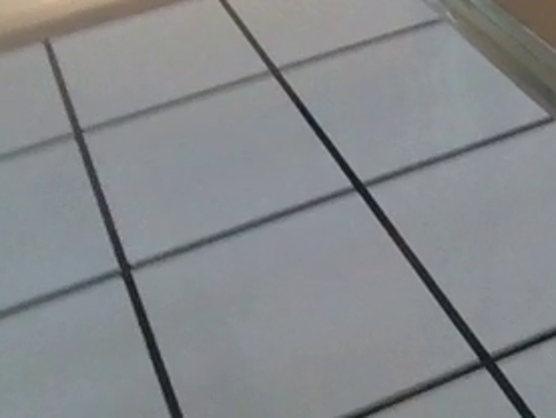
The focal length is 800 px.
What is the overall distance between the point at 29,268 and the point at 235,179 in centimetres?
9.1

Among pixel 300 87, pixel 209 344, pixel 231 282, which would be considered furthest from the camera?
pixel 300 87

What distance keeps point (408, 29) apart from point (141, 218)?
0.582ft

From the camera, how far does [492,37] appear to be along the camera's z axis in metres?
0.437

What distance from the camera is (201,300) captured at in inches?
11.49

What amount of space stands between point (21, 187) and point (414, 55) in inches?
7.74

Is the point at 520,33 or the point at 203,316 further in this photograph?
the point at 520,33

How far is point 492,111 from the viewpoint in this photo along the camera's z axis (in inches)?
13.97

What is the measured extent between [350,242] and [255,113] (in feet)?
0.326

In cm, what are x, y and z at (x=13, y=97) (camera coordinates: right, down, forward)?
(-13.3, -5.6, 41.3)

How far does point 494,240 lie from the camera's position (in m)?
0.295

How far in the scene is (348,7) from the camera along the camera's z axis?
440 millimetres

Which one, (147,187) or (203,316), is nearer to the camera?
(203,316)

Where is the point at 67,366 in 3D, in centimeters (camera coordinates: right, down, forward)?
(-7.3, 5.5, 27.7)

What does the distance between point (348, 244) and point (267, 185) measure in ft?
0.164

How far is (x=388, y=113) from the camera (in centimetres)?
36.3

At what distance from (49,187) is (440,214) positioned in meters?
0.170

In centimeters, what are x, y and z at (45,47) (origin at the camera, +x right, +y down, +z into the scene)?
(-12.7, -8.8, 44.8)

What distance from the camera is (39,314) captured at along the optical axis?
298mm

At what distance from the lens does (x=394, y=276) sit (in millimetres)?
289

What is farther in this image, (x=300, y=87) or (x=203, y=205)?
(x=300, y=87)

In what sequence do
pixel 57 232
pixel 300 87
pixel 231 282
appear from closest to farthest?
pixel 231 282
pixel 57 232
pixel 300 87

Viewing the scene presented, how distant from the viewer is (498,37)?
17.35 inches
